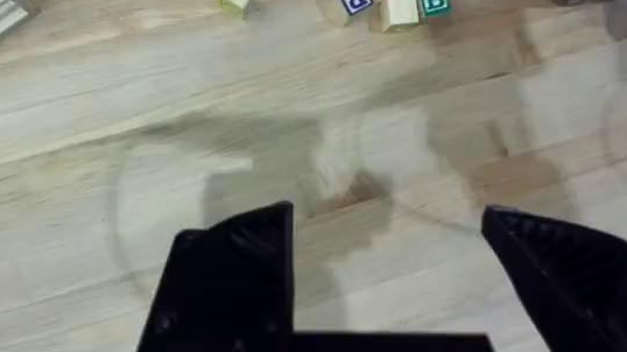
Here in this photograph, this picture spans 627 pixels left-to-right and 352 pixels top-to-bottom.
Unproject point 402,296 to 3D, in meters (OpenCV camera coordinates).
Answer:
(0.097, 0.132, 0.466)

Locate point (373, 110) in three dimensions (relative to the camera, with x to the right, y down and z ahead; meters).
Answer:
(0.064, -0.071, 0.462)

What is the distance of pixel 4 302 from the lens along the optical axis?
39.9 centimetres

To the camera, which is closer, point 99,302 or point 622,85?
point 99,302

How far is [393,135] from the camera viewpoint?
0.465 metres

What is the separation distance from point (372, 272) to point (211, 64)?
0.909 feet

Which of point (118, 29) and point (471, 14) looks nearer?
point (118, 29)

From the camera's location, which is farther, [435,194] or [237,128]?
[435,194]

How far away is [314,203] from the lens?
450 mm

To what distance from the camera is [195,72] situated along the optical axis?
1.417 ft

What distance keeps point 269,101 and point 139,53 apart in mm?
140

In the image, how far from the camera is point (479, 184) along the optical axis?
481 millimetres

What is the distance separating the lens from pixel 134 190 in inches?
16.57

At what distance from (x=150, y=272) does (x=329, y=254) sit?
185mm

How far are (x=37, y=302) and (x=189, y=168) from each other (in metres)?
0.198

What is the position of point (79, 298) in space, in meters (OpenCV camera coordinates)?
(-0.233, 0.123, 0.411)

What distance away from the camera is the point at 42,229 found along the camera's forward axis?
40.6cm

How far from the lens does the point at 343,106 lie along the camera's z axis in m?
0.456

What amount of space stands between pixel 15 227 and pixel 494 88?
1.711ft

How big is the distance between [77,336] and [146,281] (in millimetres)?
85

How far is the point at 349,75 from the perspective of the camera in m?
0.458
